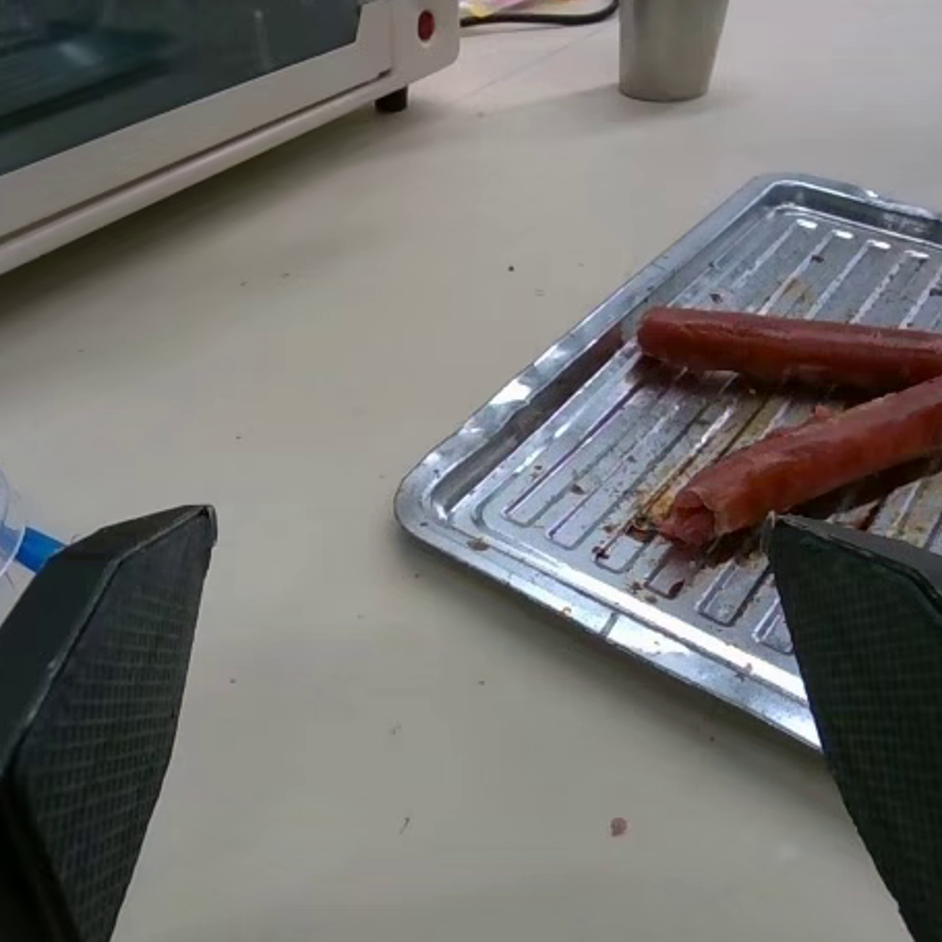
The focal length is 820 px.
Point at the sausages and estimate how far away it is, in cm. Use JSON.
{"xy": [810, 348], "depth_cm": 22.6}
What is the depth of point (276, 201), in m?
0.350
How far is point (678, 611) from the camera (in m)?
0.173
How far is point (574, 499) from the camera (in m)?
0.202
